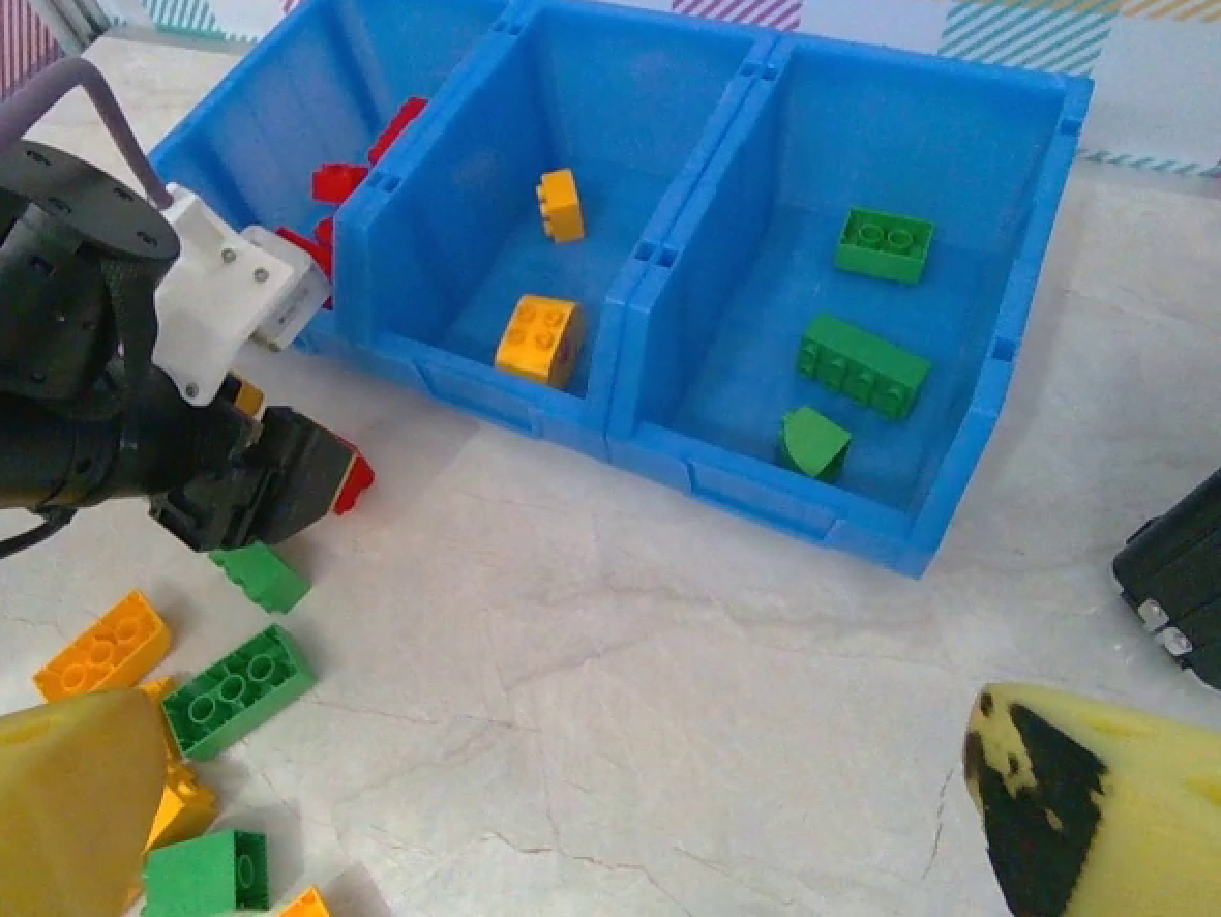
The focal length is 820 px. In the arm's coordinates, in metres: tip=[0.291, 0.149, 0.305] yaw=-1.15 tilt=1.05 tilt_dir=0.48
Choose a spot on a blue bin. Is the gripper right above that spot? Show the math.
Blue bin: at (957, 145)
Going straight down, the gripper lands at: (645, 897)
Offset right in the image ≈ 0.192 m
Offset up in the image ≈ 0.335 m
Image right, in the arm's axes = (cos(yaw), sin(yaw)) = (cos(-1.15), sin(-1.15)) = (0.408, -0.913)
Image up, in the arm's axes = (-sin(yaw), cos(yaw)) = (0.913, 0.408)
Move = offset right × image right + offset up × image up = 0.192 × (0.408, -0.913) + 0.335 × (0.913, 0.408) = (0.384, -0.039) m
Target = tip + move = (0.291, 0.149) + (0.384, -0.039) = (0.675, 0.110) m
Distance to move = √(0.384² + (-0.039)²) = 0.386 m
Lined up (within 0.02 m)? 0.386 ≥ 0.02, so no
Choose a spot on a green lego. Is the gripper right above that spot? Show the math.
Green lego: at (265, 673)
Going straight down, the gripper lands at: (645, 897)
Offset right in the image ≈ -0.179 m
Offset up in the image ≈ 0.098 m
Image right, in the arm's axes = (cos(yaw), sin(yaw)) = (cos(-1.15), sin(-1.15)) = (0.408, -0.913)
Image up, in the arm's axes = (-sin(yaw), cos(yaw)) = (0.913, 0.408)
Move = offset right × image right + offset up × image up = -0.179 × (0.408, -0.913) + 0.098 × (0.913, 0.408) = (0.016, 0.203) m
Target = tip + move = (0.291, 0.149) + (0.016, 0.203) = (0.307, 0.352) m
Distance to move = √(0.016² + 0.203²) = 0.204 m
Lined up (within 0.02 m)? 0.204 ≥ 0.02, so no
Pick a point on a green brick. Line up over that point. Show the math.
Green brick: at (882, 245)
Going straight down, the gripper lands at: (645, 897)
Offset right in the image ≈ 0.162 m
Offset up in the image ≈ 0.324 m
Image right, in the arm's axes = (cos(yaw), sin(yaw)) = (cos(-1.15), sin(-1.15)) = (0.408, -0.913)
Image up, in the arm's axes = (-sin(yaw), cos(yaw)) = (0.913, 0.408)
Move = offset right × image right + offset up × image up = 0.162 × (0.408, -0.913) + 0.324 × (0.913, 0.408) = (0.362, -0.016) m
Target = tip + move = (0.291, 0.149) + (0.362, -0.016) = (0.653, 0.133) m
Distance to move = √(0.362² + (-0.016)²) = 0.362 m
Lined up before moving (within 0.02 m)? 0.362 ≥ 0.02, so no
